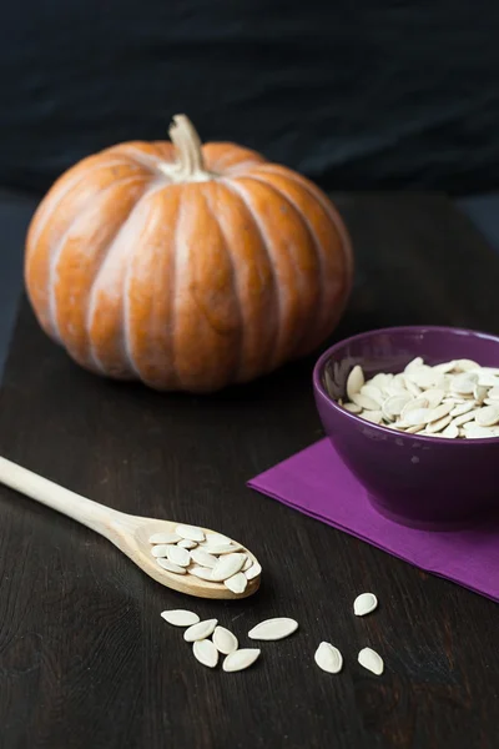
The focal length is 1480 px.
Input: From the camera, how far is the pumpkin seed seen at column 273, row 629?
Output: 68.8 centimetres
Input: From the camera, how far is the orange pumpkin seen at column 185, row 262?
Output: 85.5 centimetres
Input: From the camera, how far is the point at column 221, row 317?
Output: 86.2 centimetres
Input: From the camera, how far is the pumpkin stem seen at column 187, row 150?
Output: 90.1 centimetres
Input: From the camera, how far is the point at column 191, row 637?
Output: 68.2 centimetres
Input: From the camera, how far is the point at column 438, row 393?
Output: 75.4 centimetres
